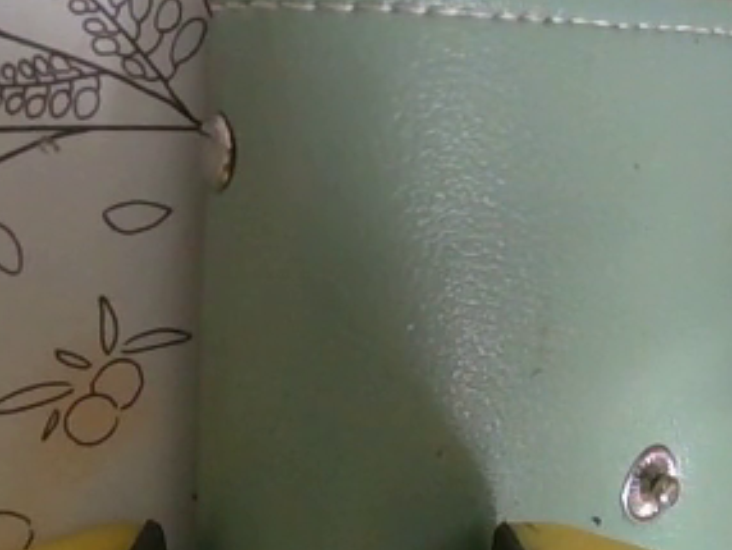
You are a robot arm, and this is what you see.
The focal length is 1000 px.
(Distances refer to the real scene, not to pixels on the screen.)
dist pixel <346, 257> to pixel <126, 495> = 0.032 m.
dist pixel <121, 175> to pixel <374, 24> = 0.027 m.
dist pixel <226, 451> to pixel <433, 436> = 0.019 m.
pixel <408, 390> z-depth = 0.088 m.
